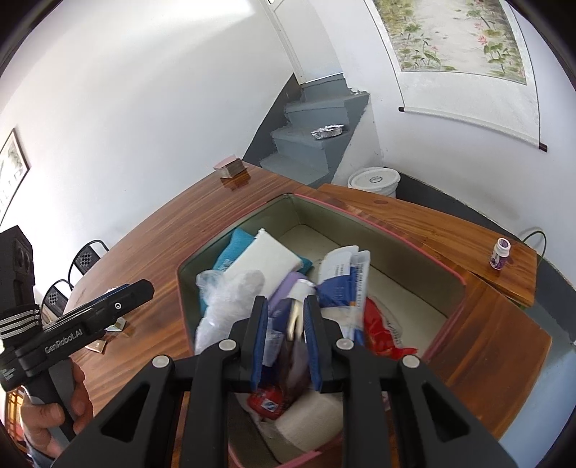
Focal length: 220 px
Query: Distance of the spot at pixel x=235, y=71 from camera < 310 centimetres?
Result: Yep.
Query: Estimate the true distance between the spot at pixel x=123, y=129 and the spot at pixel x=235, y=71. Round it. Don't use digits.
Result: One hundred nine centimetres.
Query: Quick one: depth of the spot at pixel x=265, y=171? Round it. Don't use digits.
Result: Fifty-seven centimetres.
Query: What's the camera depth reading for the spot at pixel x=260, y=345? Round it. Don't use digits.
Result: Nine centimetres.
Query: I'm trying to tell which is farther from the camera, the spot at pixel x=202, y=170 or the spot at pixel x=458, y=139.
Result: The spot at pixel x=202, y=170.
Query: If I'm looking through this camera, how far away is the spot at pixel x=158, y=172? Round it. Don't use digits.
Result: One hundred sixty-six centimetres.
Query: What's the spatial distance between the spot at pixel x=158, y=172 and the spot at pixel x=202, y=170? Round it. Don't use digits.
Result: Forty centimetres.
